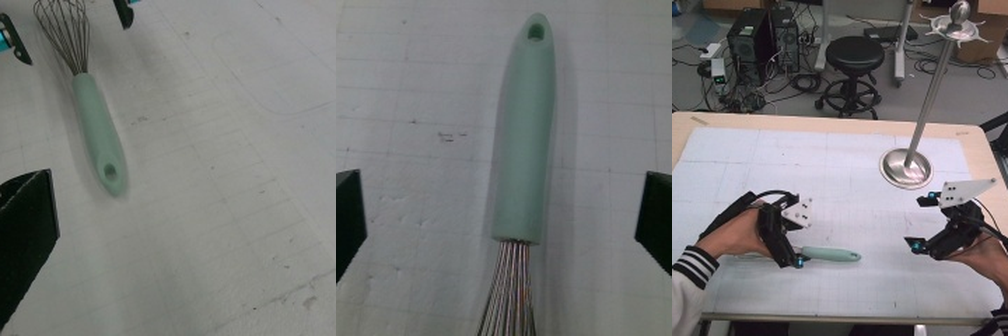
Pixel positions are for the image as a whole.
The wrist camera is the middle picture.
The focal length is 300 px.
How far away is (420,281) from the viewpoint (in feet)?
0.49

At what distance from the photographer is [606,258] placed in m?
0.15

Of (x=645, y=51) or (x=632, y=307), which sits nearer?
(x=632, y=307)

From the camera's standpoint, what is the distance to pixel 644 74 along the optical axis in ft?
0.59

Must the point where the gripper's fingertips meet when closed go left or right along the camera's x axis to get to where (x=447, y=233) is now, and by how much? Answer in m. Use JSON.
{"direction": "left", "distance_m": 0.026}

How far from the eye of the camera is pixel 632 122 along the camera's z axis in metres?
0.17

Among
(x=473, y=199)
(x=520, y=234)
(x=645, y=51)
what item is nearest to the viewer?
(x=520, y=234)

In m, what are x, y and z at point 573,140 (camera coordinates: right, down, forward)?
(0.037, -0.015, 0.169)

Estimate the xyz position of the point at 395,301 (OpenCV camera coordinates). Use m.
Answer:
(-0.054, 0.067, 0.145)

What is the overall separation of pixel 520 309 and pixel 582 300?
3.1 cm

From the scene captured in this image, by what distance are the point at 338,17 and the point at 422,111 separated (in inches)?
3.55

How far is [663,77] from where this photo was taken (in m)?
0.18

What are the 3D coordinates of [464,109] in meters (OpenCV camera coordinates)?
(-0.023, -0.033, 0.172)

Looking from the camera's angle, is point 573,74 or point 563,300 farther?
point 573,74

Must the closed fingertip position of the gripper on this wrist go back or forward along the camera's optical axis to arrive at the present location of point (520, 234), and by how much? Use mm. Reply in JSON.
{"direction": "forward", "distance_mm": 19}

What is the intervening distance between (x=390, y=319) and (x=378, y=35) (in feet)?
0.54

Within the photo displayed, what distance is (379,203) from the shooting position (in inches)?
6.18

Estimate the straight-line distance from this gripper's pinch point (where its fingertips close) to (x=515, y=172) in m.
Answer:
0.03

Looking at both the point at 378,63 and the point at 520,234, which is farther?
the point at 378,63

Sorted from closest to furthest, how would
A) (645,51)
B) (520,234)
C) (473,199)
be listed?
1. (520,234)
2. (473,199)
3. (645,51)

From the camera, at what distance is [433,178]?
0.530 feet

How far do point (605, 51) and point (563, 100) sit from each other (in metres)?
0.04

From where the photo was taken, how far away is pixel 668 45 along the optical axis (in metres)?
0.18

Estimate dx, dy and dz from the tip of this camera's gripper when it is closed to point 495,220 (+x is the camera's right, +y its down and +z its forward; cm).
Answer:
(-0.1, 1.7, 2.8)

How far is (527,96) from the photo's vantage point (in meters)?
0.15

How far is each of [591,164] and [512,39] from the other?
87 mm

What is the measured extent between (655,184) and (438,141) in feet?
0.36
